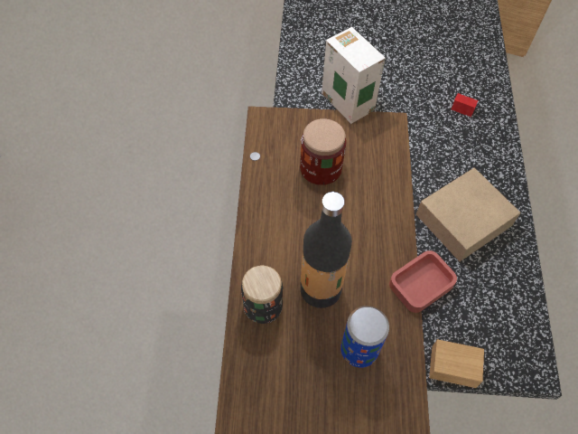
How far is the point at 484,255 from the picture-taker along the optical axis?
1.145m

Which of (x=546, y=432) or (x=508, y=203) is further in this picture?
(x=546, y=432)

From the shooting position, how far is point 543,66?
8.717 ft

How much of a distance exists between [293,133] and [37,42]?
1.899 meters

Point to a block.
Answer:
(464,105)

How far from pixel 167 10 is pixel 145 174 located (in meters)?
0.925

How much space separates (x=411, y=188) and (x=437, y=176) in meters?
0.065

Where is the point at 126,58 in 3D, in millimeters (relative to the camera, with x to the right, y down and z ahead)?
(-713, -697, 2648)

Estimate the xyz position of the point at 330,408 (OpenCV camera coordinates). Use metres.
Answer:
(0.068, 0.316, 0.994)

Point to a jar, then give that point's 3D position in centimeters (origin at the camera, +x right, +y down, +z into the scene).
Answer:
(262,294), at (-4.4, 12.7, 98.6)

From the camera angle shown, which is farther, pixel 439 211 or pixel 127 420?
pixel 127 420

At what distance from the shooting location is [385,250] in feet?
3.756

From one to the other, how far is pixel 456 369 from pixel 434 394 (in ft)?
3.266

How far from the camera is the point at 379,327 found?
938 mm

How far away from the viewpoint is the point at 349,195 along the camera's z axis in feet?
3.961

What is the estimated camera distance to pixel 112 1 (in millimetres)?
2834

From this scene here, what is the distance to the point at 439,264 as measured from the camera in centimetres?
111.5

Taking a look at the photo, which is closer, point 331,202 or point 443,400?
point 331,202

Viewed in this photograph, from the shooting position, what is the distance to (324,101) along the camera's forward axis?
52.56 inches
